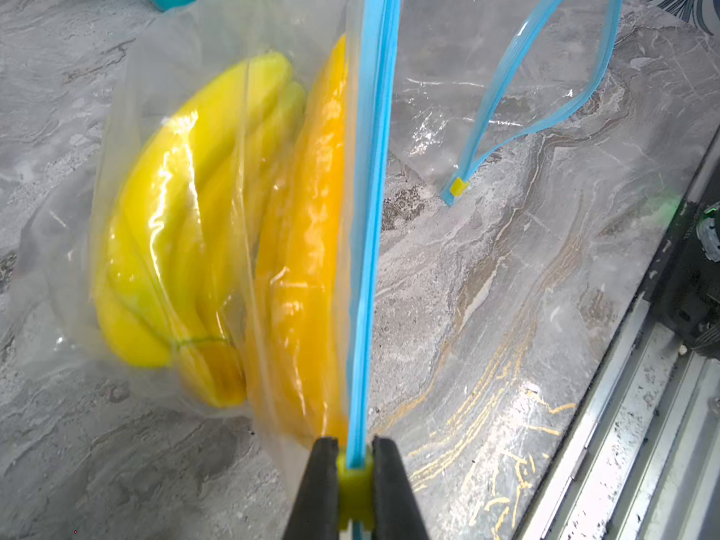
Which is closer to where the photo was taken from, pixel (667,460) or pixel (677,6)?
pixel (667,460)
how far pixel (677,6) from pixel (75,175)
Spell it out.
seventy centimetres
Is pixel (469,385) more than 12 centimetres from where the picture was taken?
yes
Quick one: depth of pixel (75,175)? Spell it out.
thirty-one centimetres
Quick one: depth of pixel (87,450)? Spell it out.
twenty-five centimetres
